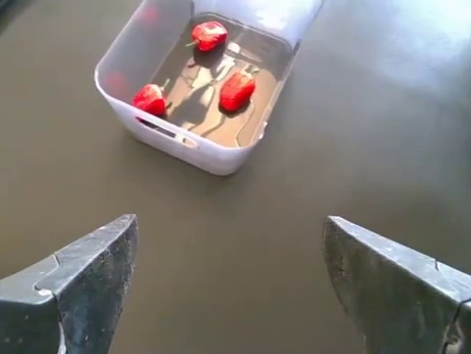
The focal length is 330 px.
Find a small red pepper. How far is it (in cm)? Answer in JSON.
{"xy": [209, 32], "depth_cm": 34.0}
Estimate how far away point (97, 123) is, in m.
0.33
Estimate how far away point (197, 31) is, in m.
0.34
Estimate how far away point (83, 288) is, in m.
0.07
